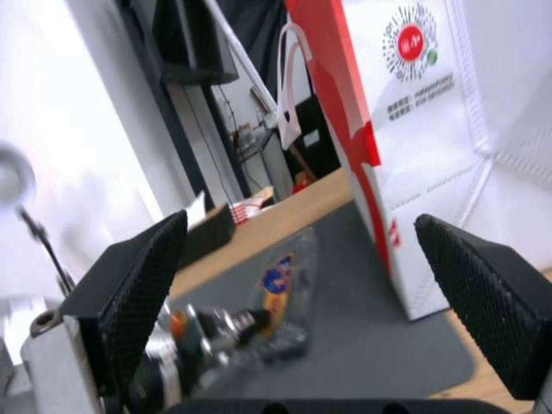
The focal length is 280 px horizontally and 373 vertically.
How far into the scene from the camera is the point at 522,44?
209 mm

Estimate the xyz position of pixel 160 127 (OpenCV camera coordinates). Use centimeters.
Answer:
(-45.5, -23.1, 106.7)

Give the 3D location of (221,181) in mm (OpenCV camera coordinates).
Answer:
(-284, -93, 1375)

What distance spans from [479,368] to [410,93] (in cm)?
17.5

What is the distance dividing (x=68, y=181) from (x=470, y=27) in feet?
3.67

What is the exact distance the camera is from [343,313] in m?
0.35

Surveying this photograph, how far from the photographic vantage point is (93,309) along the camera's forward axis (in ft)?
0.23

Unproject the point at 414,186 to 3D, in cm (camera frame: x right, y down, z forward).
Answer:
(12.0, -1.4, 24.5)

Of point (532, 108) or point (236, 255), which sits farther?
point (236, 255)

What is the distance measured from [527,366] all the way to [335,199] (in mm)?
579

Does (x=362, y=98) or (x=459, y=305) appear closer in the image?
(x=459, y=305)

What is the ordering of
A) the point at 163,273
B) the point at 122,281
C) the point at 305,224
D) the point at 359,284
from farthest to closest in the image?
the point at 305,224 > the point at 359,284 > the point at 163,273 > the point at 122,281

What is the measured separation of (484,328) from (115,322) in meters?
0.11

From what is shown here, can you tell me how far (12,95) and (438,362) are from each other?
3.980ft

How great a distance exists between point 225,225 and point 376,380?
0.61 m

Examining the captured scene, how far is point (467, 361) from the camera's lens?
229mm

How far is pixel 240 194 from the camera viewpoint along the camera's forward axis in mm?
1523

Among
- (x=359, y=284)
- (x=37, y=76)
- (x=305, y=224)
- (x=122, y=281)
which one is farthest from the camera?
(x=37, y=76)

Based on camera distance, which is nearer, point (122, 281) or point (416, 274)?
point (122, 281)

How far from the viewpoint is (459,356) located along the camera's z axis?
23.6cm

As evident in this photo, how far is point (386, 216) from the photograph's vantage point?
0.26 meters

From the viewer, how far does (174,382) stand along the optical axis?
25.3cm

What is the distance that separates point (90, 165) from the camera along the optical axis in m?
0.91
